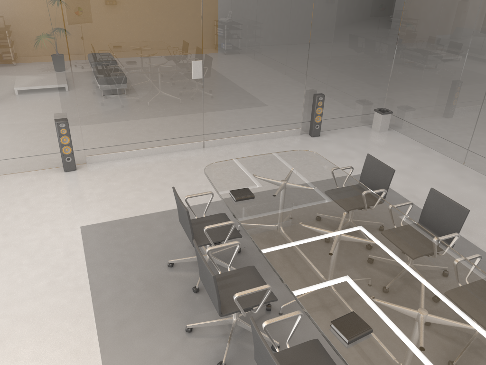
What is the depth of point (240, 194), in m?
3.730
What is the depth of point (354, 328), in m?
2.413
